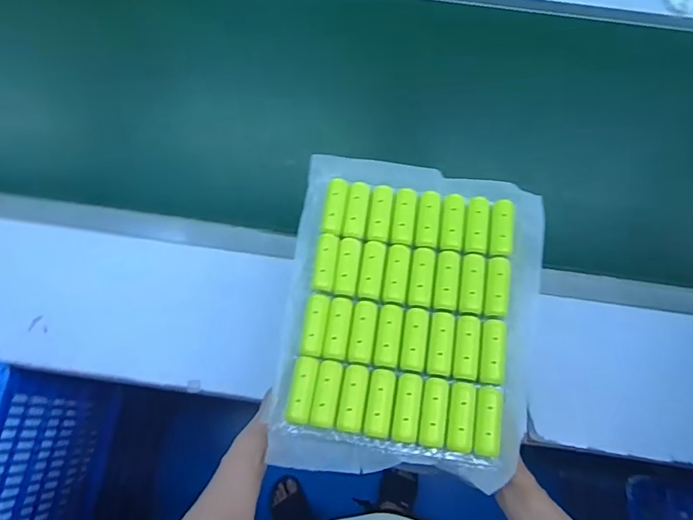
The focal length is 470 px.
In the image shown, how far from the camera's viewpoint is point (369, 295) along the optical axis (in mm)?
611

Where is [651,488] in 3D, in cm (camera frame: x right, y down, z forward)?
(65.6, 49.0, 100.4)

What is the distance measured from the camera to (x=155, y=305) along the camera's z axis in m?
0.872

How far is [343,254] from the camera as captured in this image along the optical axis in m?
0.621

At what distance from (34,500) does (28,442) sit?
0.122 m

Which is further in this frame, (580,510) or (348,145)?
(580,510)

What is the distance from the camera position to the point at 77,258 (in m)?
0.884

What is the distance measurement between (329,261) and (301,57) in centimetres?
64.5

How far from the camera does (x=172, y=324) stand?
0.859 m

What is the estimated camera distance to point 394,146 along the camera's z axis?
1.143 meters

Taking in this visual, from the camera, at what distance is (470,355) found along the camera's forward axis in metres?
0.571

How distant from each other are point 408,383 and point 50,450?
0.771 meters

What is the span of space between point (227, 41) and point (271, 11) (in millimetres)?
117

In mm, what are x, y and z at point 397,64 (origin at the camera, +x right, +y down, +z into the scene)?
(116, -439, 1055)

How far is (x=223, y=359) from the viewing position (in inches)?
32.35

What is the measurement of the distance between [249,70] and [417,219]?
2.153ft

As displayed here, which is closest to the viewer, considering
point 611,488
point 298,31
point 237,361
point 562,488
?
point 237,361

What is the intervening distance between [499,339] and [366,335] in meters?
0.161

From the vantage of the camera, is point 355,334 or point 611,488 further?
point 611,488

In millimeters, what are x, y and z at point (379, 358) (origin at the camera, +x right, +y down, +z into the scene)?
(41, 121, 584)

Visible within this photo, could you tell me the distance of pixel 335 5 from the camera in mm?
1013

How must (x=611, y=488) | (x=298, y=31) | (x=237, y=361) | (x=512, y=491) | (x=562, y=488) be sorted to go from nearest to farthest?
1. (x=512, y=491)
2. (x=237, y=361)
3. (x=298, y=31)
4. (x=611, y=488)
5. (x=562, y=488)

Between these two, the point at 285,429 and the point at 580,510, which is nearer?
the point at 285,429
